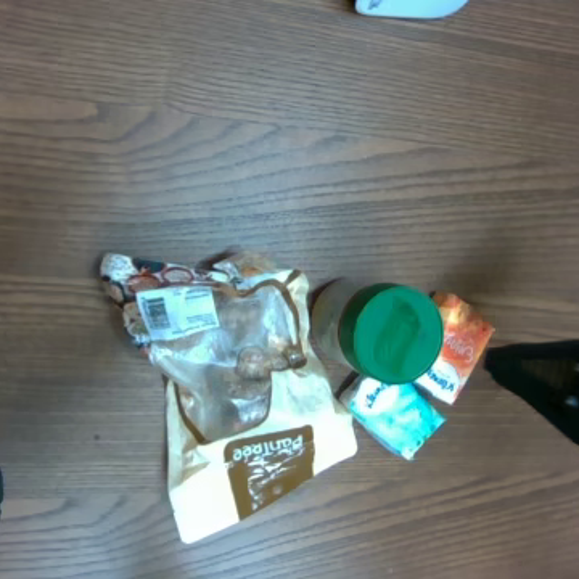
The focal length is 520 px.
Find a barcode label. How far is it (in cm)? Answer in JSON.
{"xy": [176, 307], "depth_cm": 34.6}
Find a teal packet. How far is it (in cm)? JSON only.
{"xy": [398, 417], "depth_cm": 40.8}
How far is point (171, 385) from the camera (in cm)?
38.9
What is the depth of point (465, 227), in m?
0.44
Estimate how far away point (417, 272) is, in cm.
43.5
